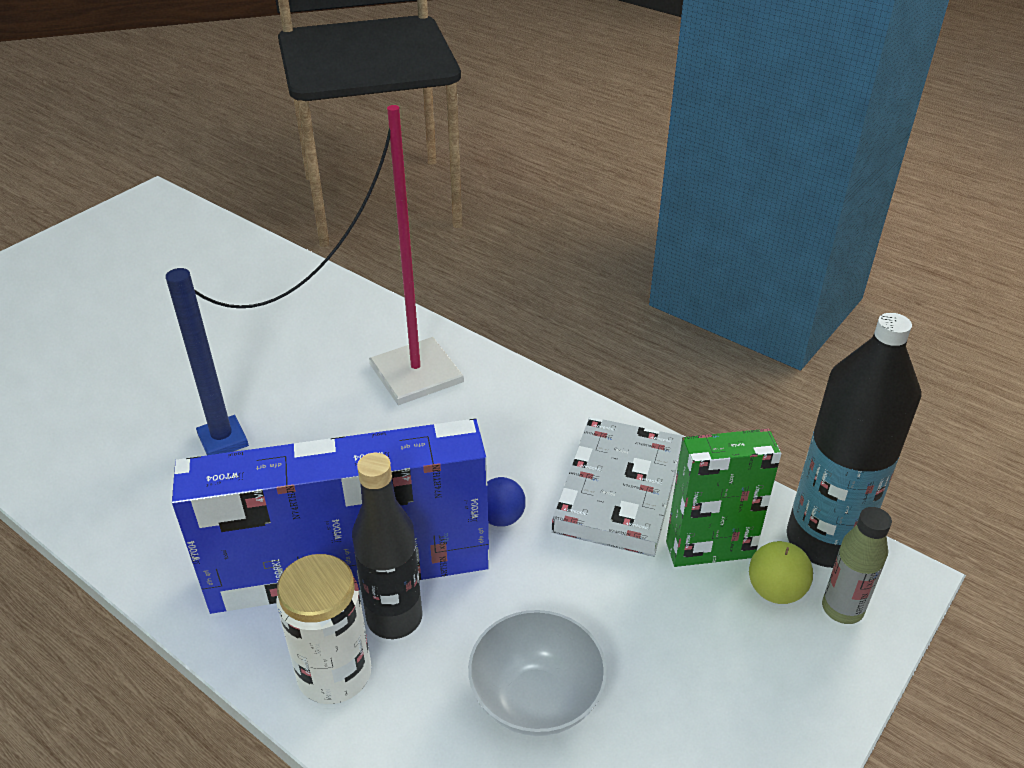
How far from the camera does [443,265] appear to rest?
2666 mm

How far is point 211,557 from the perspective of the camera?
39.02 inches

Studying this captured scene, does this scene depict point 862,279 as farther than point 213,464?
Yes

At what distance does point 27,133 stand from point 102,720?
2297 millimetres

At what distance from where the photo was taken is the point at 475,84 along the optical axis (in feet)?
11.539

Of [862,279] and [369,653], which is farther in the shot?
[862,279]

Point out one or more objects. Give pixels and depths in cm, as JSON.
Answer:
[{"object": "box", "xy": [321, 503], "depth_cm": 97.2}, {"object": "book", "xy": [618, 486], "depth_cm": 115.1}]

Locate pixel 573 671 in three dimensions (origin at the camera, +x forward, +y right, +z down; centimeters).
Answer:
(98.4, 6.2, 28.8)

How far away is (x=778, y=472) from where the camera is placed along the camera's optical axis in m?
2.087

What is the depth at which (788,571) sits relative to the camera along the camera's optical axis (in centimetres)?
102.0

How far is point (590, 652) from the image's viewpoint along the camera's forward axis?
973 millimetres

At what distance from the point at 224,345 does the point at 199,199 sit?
1.370 ft

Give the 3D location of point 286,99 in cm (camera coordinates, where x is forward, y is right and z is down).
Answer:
(342.9, -78.7, -99.3)

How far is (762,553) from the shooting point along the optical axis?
1041 mm

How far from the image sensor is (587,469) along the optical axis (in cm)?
117.2

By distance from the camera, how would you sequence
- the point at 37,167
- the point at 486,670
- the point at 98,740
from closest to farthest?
the point at 486,670 → the point at 98,740 → the point at 37,167

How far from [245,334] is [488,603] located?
58.6cm

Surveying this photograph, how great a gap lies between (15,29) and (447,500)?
3667 mm
